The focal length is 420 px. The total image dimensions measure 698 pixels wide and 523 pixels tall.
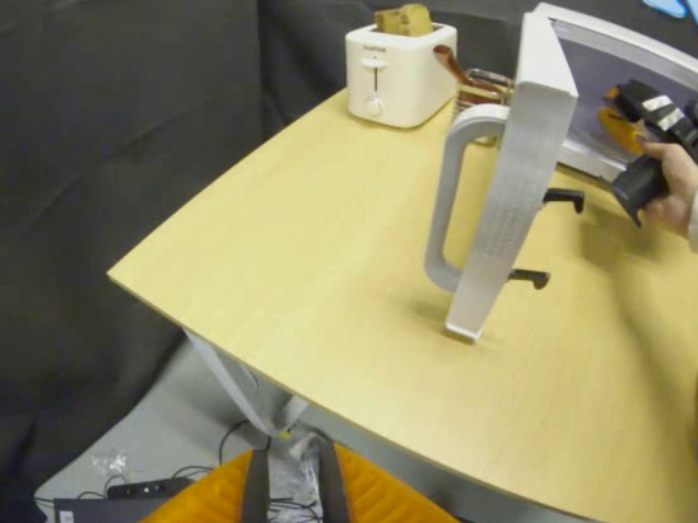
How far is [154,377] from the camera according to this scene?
3.645ft

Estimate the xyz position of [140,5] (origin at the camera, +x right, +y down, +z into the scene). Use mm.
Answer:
(-345, -543, 526)

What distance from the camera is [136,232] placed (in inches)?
31.95

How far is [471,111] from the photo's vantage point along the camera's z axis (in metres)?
0.21

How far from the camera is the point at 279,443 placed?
102.8 centimetres

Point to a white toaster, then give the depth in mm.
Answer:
(399,66), 530 mm

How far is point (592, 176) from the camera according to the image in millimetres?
531

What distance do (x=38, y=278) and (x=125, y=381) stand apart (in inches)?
20.38

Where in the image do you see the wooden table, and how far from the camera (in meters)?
(335,237), 0.454 meters

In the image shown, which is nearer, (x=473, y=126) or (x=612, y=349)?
(x=473, y=126)

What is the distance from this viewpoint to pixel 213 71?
771 mm

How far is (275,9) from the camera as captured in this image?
0.83 m

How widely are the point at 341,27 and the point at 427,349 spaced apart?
87.7cm

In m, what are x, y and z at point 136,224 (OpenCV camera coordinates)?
(-0.459, -0.098, 0.800)

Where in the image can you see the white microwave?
(666, 60)

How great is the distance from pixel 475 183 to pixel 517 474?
0.41m

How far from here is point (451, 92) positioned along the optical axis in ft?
2.18

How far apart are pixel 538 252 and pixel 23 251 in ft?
2.69

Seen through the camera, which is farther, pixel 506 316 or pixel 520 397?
pixel 506 316

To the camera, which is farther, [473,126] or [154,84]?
[154,84]
